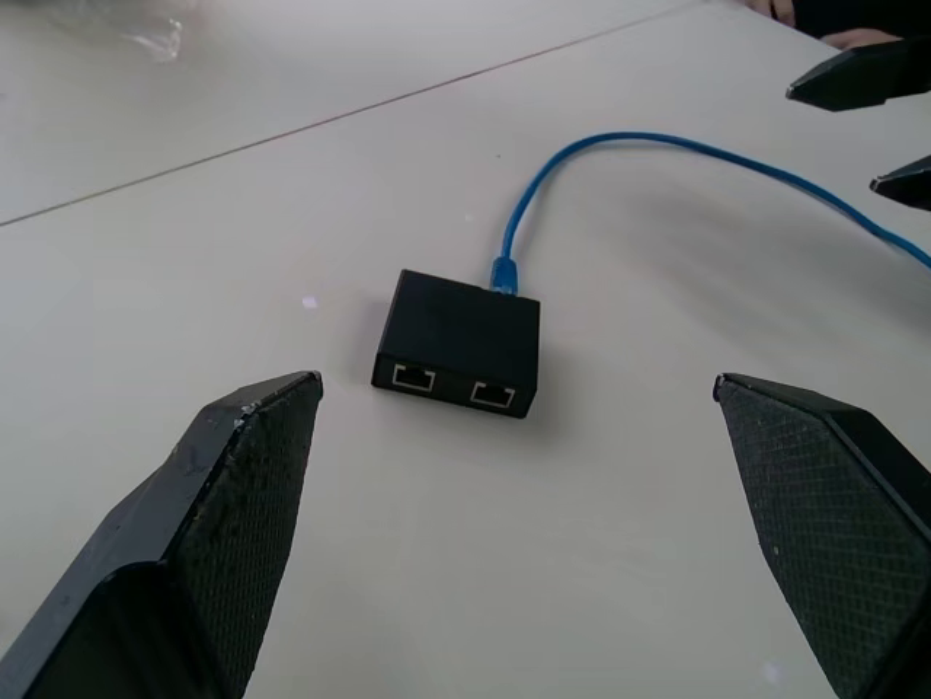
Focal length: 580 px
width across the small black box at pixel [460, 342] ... 5.1 centimetres.
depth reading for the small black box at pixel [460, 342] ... 18.9 centimetres.
